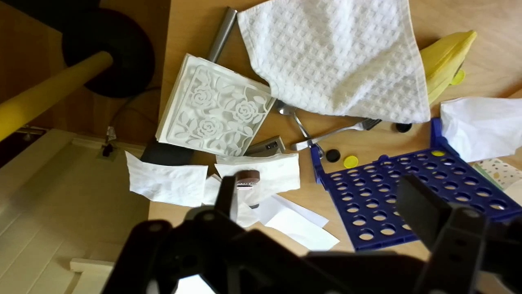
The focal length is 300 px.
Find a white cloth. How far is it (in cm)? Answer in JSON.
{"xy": [338, 56], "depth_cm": 54.6}
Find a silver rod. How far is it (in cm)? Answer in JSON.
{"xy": [222, 34], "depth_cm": 50.6}
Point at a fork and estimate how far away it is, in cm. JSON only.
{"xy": [334, 132], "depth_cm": 64.1}
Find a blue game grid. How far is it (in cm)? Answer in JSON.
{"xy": [387, 196], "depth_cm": 52.0}
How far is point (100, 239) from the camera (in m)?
0.980
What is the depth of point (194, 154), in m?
0.654
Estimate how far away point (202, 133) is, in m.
0.559
